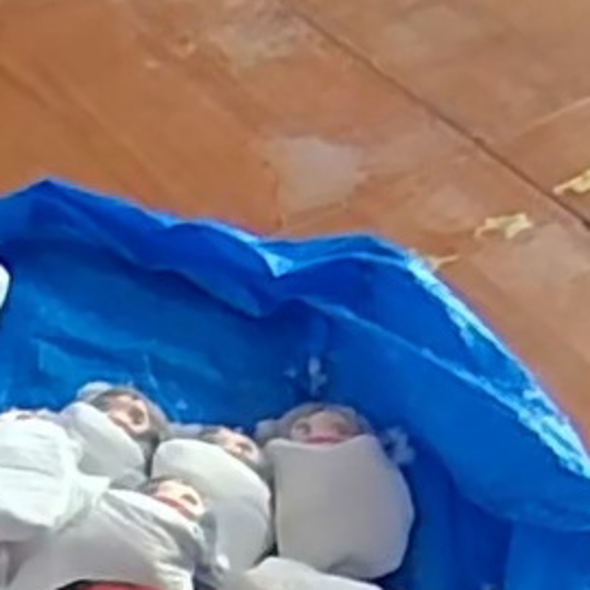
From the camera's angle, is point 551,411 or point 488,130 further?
point 488,130

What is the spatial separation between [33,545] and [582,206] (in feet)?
2.72

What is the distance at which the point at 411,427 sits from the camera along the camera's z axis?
1.23m

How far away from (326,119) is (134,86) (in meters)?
0.25

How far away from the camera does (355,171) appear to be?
163.7cm

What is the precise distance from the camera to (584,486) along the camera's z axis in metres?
1.06

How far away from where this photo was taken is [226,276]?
139.8 centimetres

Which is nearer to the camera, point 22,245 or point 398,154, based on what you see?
point 22,245

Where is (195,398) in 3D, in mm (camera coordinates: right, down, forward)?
(-96, 100, 1282)

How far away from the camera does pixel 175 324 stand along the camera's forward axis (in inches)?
53.48

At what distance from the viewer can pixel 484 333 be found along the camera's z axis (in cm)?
125.5

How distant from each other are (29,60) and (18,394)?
576mm

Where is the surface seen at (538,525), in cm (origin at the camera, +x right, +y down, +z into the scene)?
(19.7, 18.7, 108.4)

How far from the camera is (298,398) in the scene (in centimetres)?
129.6

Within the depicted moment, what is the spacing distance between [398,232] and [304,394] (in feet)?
1.08

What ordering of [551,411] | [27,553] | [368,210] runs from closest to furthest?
[27,553] < [551,411] < [368,210]

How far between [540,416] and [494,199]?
49.8 centimetres

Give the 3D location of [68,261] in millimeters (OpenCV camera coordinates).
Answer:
(-241, -36, 1419)

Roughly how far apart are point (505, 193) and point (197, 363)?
18.88 inches

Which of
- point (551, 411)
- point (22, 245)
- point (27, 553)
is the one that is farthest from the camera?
point (22, 245)

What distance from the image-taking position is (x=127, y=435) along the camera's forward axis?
1.20 m

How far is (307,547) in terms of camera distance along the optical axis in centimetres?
114.0

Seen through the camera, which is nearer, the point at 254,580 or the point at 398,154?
the point at 254,580
